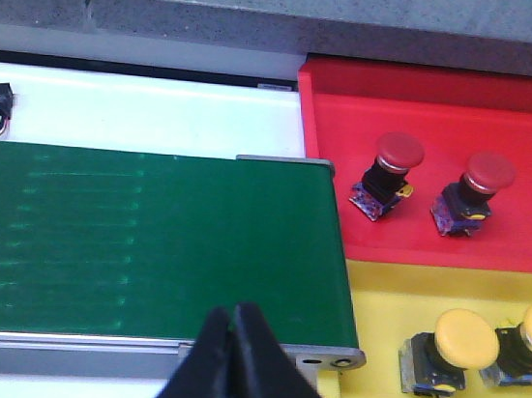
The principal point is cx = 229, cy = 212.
Tell me the coordinates of the yellow button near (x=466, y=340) in the camera's frame of reference, where the axes are x right, y down, z forward, in inches.
(5.6, 3.0, 11.3)

